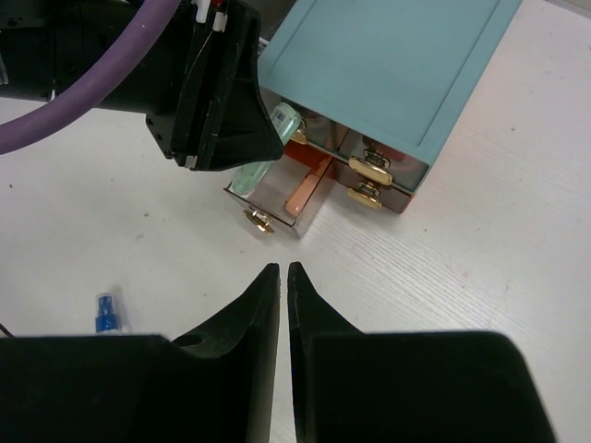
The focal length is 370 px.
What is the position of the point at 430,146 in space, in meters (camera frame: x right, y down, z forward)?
(0.095, -0.056, 0.260)

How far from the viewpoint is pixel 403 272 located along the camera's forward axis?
386mm

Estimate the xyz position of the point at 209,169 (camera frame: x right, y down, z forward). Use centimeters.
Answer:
(-5.7, -3.5, 23.5)

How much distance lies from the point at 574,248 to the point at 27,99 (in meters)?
0.47

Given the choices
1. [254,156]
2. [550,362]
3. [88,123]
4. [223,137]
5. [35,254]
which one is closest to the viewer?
[223,137]

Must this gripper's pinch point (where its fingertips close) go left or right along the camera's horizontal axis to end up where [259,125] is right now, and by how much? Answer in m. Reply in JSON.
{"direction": "left", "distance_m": 0.022}

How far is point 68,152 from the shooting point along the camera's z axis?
1.545 ft

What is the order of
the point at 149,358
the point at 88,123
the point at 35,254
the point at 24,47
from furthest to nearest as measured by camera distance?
the point at 88,123
the point at 35,254
the point at 24,47
the point at 149,358

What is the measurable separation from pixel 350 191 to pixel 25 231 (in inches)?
15.98

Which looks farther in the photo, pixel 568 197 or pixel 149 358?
pixel 568 197

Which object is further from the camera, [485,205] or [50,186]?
[50,186]

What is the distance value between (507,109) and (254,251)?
1.088 ft

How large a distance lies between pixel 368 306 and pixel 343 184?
5.38 inches

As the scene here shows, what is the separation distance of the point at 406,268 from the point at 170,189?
0.948 feet

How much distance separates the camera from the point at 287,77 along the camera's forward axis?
288 mm

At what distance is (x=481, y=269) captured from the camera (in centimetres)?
37.7

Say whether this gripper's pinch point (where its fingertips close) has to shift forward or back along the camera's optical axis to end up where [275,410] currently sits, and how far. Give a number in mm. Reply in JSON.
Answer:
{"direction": "back", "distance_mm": 91}

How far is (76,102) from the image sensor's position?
10.4cm

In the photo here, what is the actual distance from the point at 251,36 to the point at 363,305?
0.28 meters

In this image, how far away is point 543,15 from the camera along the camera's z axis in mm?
436

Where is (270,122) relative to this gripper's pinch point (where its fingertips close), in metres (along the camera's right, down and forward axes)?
(-0.014, -0.091, 0.107)

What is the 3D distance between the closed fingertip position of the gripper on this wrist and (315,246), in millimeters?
256

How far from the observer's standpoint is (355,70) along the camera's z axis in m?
0.28

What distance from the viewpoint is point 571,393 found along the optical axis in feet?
1.12

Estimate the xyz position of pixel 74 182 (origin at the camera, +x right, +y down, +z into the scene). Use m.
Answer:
(-0.284, -0.053, 0.460)

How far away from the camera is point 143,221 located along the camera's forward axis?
0.44 metres

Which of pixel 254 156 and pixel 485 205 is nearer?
pixel 254 156
